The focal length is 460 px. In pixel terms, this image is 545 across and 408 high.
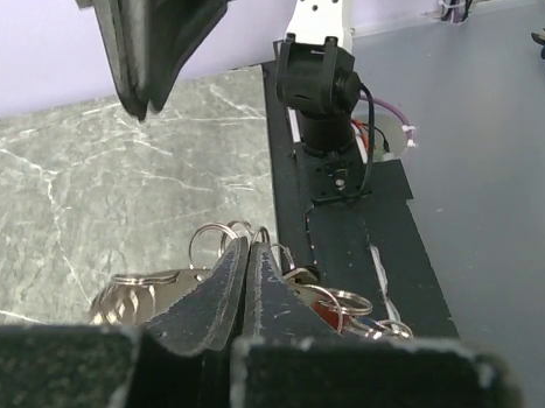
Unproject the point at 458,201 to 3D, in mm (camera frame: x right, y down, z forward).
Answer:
(203, -3, 500)

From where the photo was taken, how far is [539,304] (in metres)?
0.409

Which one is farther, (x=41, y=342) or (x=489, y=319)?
(x=489, y=319)

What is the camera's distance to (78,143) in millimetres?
706

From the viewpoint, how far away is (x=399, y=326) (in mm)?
414

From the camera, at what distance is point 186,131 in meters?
0.679

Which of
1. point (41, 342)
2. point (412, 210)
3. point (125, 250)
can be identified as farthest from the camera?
point (125, 250)

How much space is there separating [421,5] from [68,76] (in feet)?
2.064

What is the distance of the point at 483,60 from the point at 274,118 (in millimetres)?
315

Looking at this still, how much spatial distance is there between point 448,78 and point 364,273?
0.344 metres

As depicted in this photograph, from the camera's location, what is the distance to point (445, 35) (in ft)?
2.349

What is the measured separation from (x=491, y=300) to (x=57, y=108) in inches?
28.63

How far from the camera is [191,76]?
0.832 m

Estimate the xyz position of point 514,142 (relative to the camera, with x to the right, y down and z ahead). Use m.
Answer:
(0.288, -0.073, 0.540)

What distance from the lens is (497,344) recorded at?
0.393 meters

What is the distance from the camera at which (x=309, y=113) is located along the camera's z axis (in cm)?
52.2

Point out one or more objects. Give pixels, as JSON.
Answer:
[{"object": "red-headed key", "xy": [328, 319]}]

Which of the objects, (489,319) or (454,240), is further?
(454,240)
